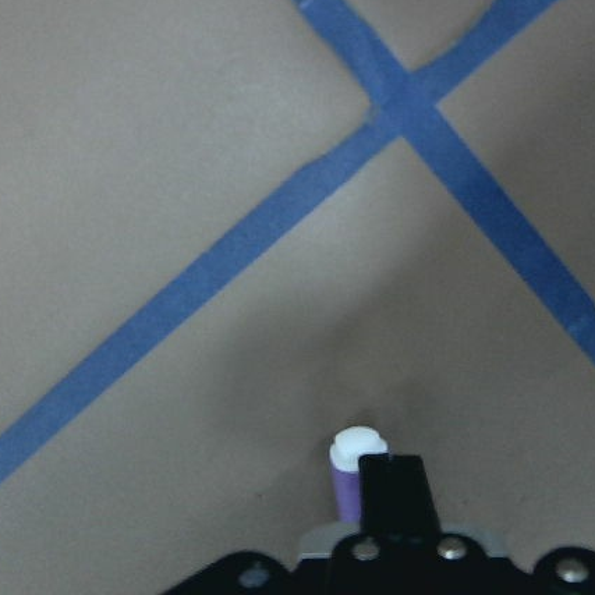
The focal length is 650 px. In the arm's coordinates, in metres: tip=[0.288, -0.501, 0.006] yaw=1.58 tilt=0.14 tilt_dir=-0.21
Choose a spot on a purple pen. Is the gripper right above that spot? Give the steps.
Purple pen: at (358, 441)
Going straight down, the gripper lands at: (387, 457)
Offset right in the image ≈ -0.008 m
Offset up in the image ≈ 0.007 m
Image right, in the arm's axes = (cos(yaw), sin(yaw)) = (cos(1.58), sin(1.58)) = (-0.009, 1.000)
Image up, in the arm's axes = (-sin(yaw), cos(yaw)) = (-1.000, -0.009)
Move = offset right × image right + offset up × image up = -0.008 × (-0.009, 1.000) + 0.007 × (-1.000, -0.009) = (-0.007, -0.008) m
Goal = tip + move = (0.288, -0.501) + (-0.007, -0.008) = (0.281, -0.509) m
Length of the move = √((-0.007)² + (-0.008)²) = 0.011 m
Lined up (within 0.02 m)? 0.011 < 0.02, so yes
